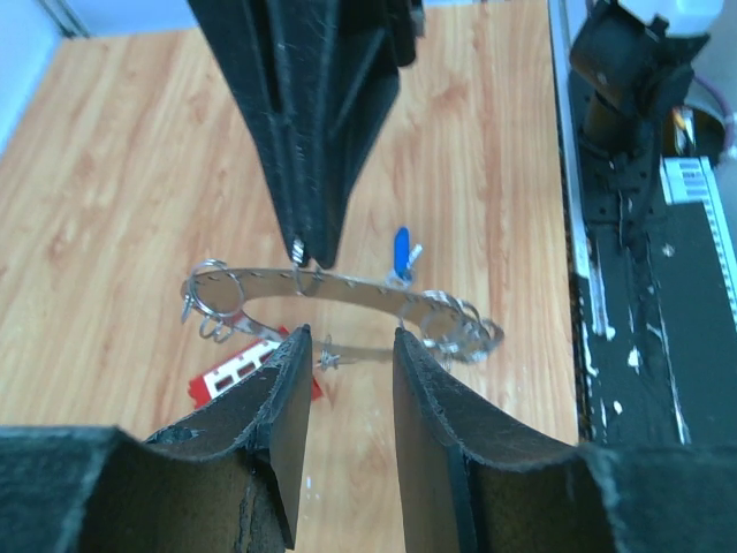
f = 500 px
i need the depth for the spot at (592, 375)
Roughly 0.41 m
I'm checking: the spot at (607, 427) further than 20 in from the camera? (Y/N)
N
